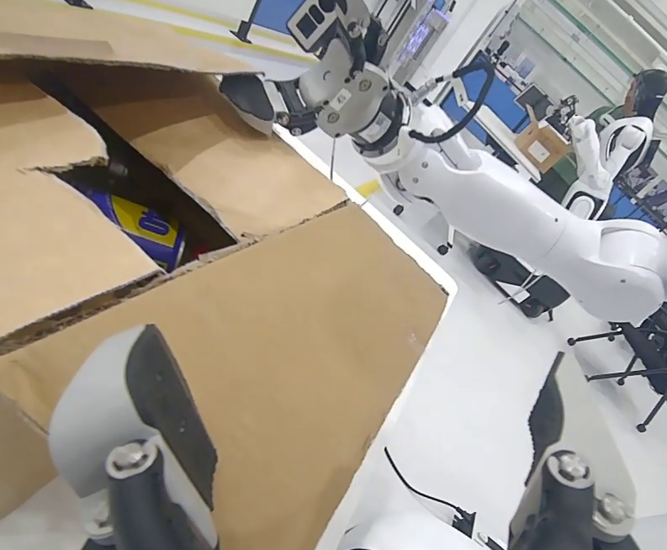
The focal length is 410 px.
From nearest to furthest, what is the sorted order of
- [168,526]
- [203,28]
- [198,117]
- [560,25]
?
[168,526] < [198,117] < [203,28] < [560,25]

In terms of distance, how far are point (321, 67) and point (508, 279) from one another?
2711 mm

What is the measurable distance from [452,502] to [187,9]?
3325 mm

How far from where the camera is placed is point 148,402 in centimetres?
9.2

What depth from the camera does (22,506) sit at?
215mm

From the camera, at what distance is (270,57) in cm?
356.2

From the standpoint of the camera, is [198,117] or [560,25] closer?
[198,117]

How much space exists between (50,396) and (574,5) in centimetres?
717.2

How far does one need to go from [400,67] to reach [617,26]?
285.3cm

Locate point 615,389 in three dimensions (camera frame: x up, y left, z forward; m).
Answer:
(-0.839, -2.101, 2.748)

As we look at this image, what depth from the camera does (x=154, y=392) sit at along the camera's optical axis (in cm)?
9.7

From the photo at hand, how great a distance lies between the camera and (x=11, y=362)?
120 mm

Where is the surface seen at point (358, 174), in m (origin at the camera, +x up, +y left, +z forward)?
(0.696, -0.181, 2.931)

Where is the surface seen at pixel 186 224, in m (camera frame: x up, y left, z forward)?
(0.044, 0.131, 0.376)

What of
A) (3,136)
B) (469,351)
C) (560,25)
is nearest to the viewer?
(3,136)

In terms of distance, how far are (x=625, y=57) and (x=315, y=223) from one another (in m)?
6.88

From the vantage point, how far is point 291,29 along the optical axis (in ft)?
1.40

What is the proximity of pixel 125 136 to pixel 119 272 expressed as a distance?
18.5 centimetres

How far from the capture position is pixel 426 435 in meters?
1.50

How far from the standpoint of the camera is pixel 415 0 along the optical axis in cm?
501.9

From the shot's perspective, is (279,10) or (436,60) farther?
(436,60)

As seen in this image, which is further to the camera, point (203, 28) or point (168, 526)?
point (203, 28)

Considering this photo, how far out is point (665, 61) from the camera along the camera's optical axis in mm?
5058
